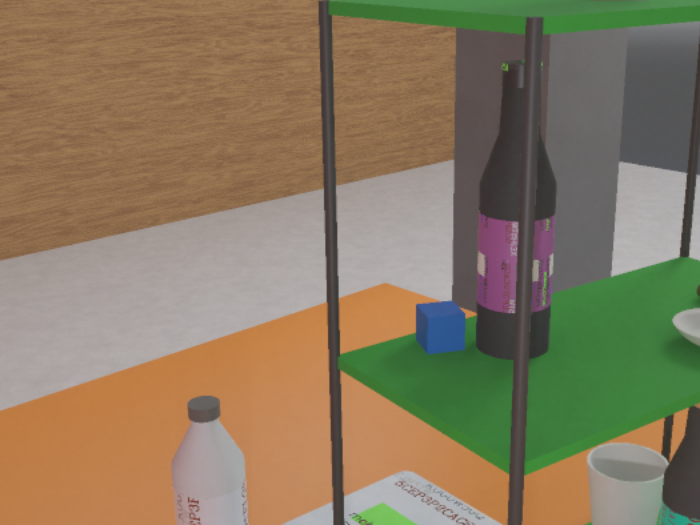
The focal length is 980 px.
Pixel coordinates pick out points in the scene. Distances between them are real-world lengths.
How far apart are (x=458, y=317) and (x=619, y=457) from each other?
0.33 m

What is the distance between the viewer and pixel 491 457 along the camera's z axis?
0.64 metres

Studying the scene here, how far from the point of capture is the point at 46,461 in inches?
47.98

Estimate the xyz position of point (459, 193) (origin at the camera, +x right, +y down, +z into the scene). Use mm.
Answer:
(237, -149, 2113)

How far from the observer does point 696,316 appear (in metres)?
0.83

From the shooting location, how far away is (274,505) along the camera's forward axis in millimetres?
1111

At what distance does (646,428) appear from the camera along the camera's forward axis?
1.26 m

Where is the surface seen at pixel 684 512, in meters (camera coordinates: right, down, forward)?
(0.294, 0.219, 0.849)

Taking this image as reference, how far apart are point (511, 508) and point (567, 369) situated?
0.538ft

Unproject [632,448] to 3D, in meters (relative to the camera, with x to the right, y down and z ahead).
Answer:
(0.291, 0.191, 0.997)

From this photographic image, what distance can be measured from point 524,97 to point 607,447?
1.834 feet

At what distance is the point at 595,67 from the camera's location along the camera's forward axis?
1968 mm

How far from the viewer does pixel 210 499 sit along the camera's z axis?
90.6 cm

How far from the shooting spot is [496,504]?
3.615 ft

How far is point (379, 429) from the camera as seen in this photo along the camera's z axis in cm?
127.7
